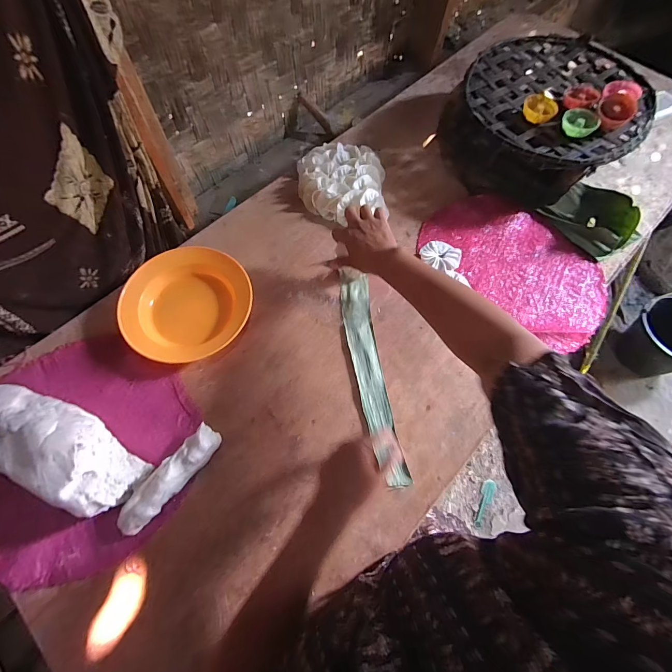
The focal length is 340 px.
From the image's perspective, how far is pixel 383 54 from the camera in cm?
99.4

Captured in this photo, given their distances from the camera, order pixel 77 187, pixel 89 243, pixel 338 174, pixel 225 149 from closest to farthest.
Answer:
pixel 77 187 → pixel 89 243 → pixel 338 174 → pixel 225 149

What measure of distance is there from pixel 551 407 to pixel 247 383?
0.437m

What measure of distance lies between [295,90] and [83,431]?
86.4 centimetres

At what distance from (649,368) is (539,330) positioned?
52.19 inches

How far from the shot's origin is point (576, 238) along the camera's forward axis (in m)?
0.699

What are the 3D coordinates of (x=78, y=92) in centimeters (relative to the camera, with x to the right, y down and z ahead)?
(-32.2, -30.4, 43.0)

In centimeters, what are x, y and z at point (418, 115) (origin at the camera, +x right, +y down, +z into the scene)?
(20.3, -54.3, 84.8)

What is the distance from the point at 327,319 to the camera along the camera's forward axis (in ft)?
2.059

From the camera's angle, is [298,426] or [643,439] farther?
[298,426]

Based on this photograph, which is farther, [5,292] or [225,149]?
[225,149]

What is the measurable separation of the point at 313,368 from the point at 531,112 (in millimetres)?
639

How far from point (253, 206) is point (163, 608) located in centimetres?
68.2

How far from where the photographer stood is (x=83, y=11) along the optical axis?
1.272 feet

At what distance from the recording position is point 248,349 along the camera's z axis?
0.597 metres

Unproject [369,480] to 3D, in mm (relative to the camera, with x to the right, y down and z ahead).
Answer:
(42, 180, 429)

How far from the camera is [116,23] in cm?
43.0

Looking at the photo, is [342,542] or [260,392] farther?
[260,392]

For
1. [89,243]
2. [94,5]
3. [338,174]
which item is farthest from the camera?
[338,174]

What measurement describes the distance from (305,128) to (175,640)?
3.519ft

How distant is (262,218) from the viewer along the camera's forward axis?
2.327ft

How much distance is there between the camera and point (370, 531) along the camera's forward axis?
0.493 meters

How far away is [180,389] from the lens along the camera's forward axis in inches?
22.29
